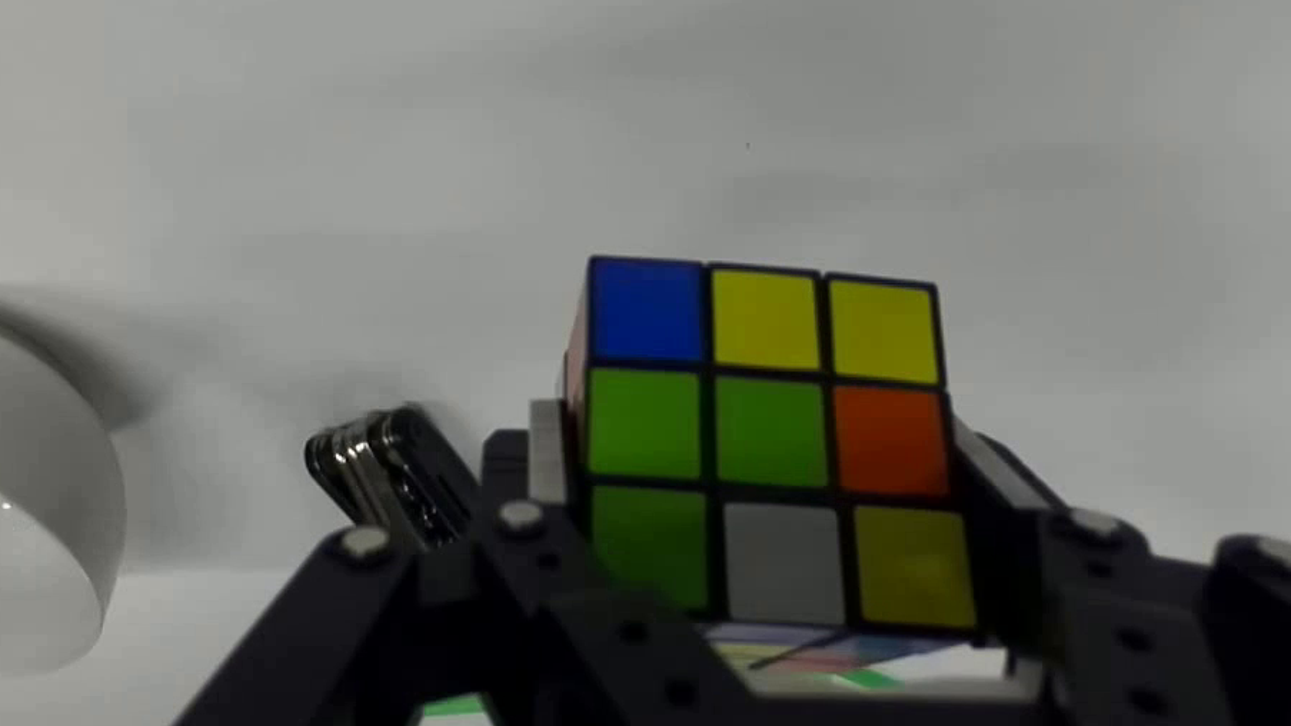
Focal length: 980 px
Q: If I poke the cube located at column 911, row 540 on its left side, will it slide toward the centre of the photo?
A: No
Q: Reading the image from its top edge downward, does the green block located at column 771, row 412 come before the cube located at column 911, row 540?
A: Yes
